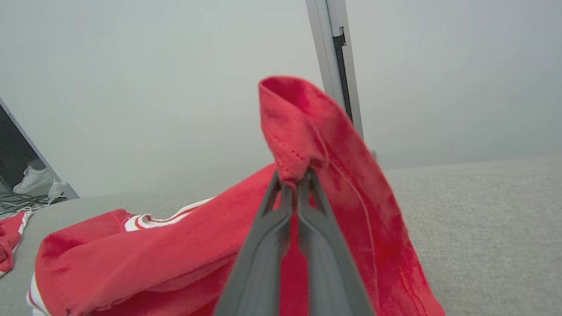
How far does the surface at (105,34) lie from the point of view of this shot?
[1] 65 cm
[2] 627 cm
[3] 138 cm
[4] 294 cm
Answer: [1] 65 cm
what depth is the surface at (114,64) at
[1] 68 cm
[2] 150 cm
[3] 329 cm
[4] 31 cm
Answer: [1] 68 cm
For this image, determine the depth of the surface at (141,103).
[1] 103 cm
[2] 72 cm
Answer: [2] 72 cm
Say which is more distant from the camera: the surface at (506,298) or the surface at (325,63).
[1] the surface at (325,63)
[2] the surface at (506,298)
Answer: [1] the surface at (325,63)
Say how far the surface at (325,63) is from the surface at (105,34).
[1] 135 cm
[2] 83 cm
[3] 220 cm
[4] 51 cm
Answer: [4] 51 cm
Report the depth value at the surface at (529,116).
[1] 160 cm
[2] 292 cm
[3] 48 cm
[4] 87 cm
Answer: [3] 48 cm
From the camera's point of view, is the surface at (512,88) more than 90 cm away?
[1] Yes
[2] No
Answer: [2] No
